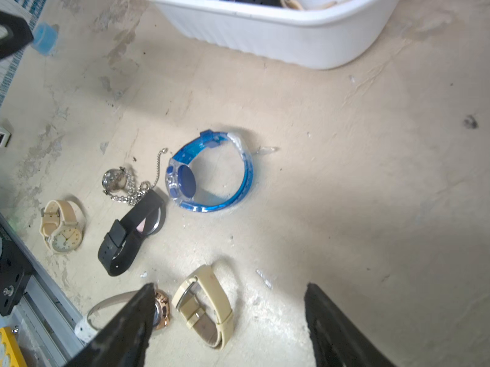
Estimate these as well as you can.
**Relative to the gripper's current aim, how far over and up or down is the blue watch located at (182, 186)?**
Left: 4.4 cm, up: 0.2 cm.

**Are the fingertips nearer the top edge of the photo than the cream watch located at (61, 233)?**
No.

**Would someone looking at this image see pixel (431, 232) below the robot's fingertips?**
No.

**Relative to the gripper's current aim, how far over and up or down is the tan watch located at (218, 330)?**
Left: 1.0 cm, down: 7.6 cm.

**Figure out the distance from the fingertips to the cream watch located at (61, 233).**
Approximately 25.1 cm.

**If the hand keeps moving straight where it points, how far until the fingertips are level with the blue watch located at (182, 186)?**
Approximately 10.0 cm.

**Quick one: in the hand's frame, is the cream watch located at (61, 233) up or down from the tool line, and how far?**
Down: 7.3 cm.

